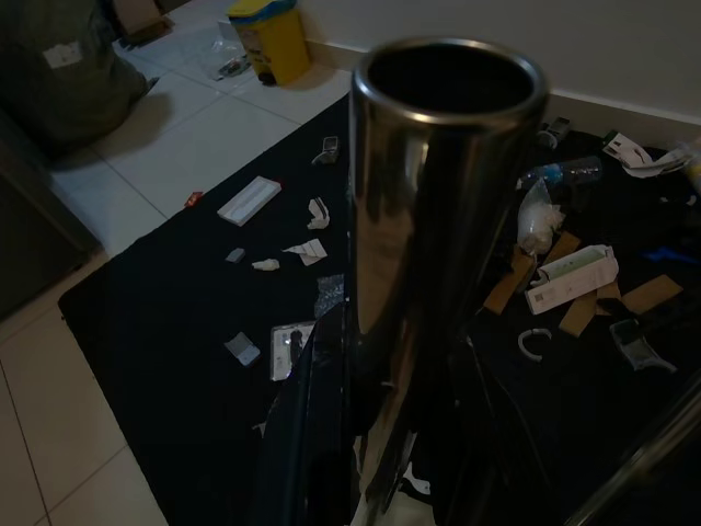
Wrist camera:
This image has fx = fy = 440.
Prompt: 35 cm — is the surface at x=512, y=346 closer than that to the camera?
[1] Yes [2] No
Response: 2

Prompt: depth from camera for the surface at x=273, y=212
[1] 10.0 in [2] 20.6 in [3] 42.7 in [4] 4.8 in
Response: 3

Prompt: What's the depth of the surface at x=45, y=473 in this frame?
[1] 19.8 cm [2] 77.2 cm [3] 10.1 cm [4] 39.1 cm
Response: 2

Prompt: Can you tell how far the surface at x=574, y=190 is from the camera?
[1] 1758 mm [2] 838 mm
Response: 2

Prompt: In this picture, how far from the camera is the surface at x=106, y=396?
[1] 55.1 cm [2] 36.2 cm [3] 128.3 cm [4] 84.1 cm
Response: 4

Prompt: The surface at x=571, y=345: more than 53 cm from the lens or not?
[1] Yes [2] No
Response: 1

